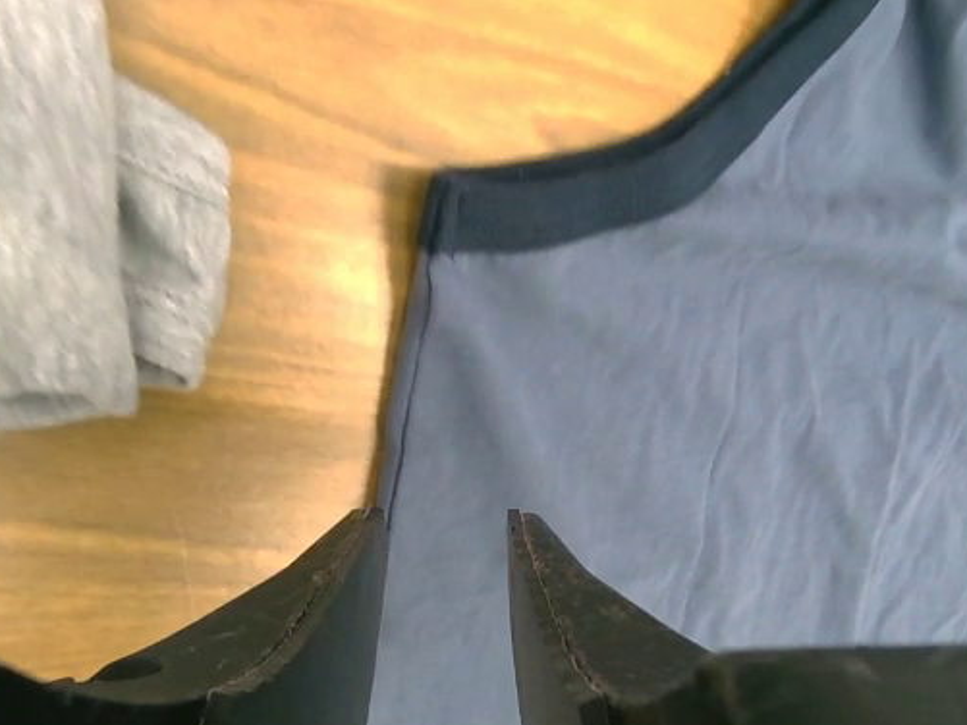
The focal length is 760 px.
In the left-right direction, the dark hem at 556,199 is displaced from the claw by 2.8 centimetres to the right.
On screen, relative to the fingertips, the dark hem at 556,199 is higher.
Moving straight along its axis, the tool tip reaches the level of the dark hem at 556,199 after 9.2 centimetres.
